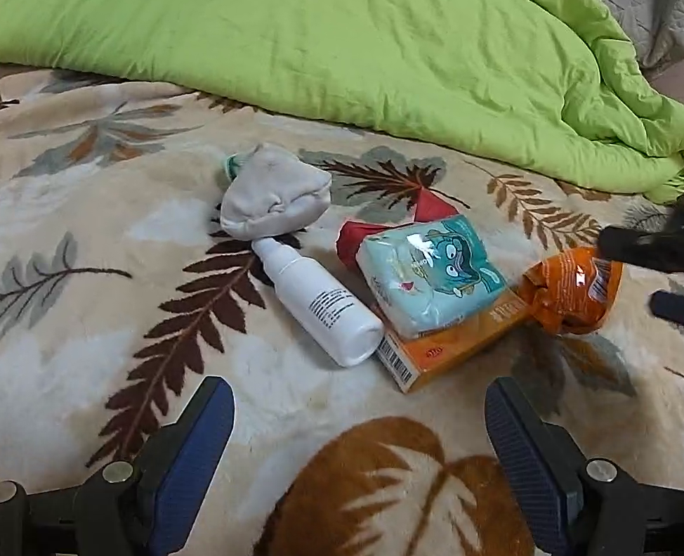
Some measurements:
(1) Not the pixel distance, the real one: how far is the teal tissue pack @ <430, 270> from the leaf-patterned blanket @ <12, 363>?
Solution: about 20.7 cm
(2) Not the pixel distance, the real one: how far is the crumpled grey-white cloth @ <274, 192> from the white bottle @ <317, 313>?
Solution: about 7.3 cm
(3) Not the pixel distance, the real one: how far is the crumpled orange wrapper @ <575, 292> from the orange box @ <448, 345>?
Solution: about 8.9 cm
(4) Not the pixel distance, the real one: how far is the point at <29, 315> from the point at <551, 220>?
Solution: about 43.8 cm
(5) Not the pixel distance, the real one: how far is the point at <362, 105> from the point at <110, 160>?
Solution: about 25.6 cm
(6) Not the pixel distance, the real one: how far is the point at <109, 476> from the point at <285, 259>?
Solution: about 16.7 cm
